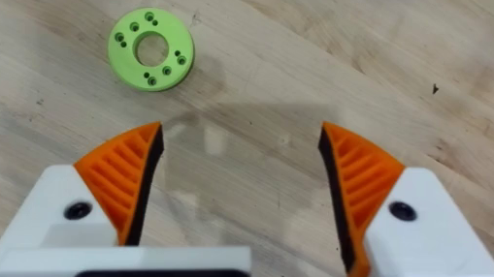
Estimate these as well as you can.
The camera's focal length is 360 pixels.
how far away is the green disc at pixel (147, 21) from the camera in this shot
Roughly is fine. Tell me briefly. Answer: The distance between the lens and the green disc at pixel (147, 21) is 37 centimetres.
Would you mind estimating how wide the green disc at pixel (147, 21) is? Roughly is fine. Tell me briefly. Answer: To fit around the green disc at pixel (147, 21), the fingers should spread 9 centimetres.
